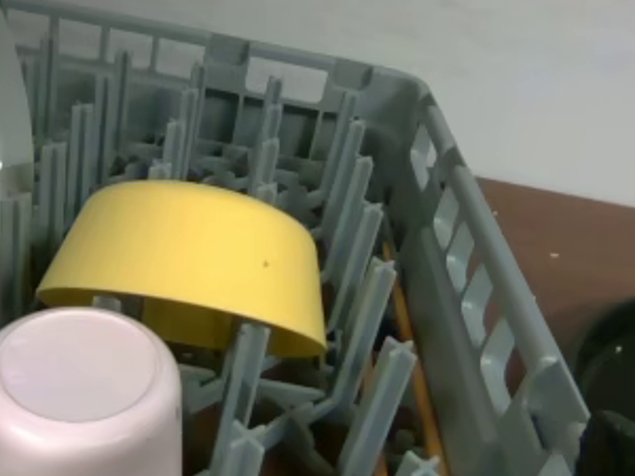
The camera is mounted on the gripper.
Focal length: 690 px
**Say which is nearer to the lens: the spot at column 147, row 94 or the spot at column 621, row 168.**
spot at column 147, row 94

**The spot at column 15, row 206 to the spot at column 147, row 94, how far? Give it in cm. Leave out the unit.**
19.6

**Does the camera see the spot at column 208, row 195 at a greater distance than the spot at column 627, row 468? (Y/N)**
Y.

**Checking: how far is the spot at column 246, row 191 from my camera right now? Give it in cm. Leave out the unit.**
45.8

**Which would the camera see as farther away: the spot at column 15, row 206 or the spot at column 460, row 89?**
spot at column 460, row 89

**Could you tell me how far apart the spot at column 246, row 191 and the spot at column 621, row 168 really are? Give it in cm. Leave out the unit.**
38.9

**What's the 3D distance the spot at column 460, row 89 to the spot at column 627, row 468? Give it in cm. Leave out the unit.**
56.1

